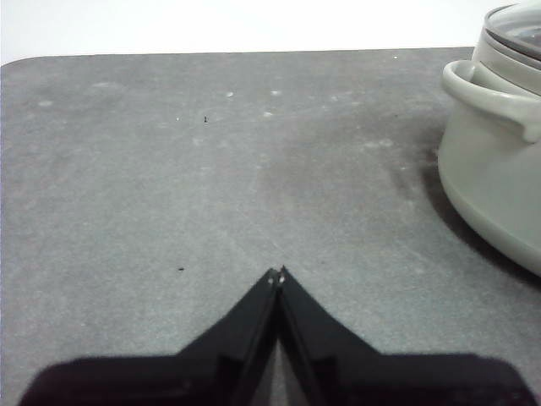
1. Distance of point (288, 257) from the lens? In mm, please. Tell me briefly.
I'd say 278mm.
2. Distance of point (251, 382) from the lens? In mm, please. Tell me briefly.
I'd say 84mm.
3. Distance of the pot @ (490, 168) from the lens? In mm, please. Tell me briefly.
I'd say 249mm.
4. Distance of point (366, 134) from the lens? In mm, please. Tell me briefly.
I'd say 431mm.
